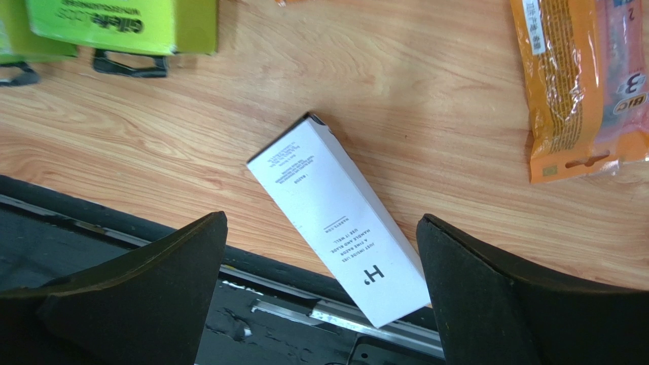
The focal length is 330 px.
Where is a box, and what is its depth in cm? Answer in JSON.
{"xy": [305, 170], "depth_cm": 22.7}
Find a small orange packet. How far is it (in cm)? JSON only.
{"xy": [580, 34], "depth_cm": 18.3}
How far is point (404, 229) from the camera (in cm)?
26.8
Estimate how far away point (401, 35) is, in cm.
22.0
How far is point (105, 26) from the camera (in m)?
0.198
